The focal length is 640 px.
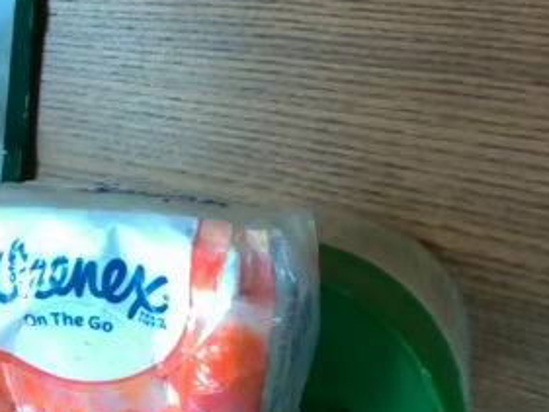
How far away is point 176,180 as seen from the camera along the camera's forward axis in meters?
0.198

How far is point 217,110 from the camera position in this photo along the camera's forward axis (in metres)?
0.192

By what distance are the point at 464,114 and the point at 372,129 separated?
0.077 feet

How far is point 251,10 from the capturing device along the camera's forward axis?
0.615ft

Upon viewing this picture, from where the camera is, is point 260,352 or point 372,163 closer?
point 260,352

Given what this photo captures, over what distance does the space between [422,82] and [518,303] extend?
63mm

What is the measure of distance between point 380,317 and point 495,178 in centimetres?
8.6

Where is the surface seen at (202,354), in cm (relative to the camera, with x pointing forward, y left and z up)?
(8.2, 1.0, -2.0)

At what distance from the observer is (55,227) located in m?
0.087

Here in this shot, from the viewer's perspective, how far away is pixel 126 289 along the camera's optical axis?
84 millimetres

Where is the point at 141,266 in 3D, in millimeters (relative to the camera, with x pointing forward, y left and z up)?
(84, 18, -8)

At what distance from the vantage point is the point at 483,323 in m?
0.174

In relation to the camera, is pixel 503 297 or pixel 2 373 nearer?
pixel 2 373

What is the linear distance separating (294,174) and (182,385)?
0.362 feet

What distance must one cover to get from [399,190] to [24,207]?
0.113 m

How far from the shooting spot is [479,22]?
0.170m

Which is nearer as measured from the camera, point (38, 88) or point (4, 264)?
point (4, 264)

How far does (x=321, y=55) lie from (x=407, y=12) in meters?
0.025

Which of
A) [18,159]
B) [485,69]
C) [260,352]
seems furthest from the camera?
[18,159]

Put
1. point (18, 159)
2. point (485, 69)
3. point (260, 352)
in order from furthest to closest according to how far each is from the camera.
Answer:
1. point (18, 159)
2. point (485, 69)
3. point (260, 352)

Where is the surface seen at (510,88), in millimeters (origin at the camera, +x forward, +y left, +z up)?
(169, -59, 29)

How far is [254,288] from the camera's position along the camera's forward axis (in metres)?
0.081

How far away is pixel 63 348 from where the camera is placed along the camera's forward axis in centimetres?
8.7
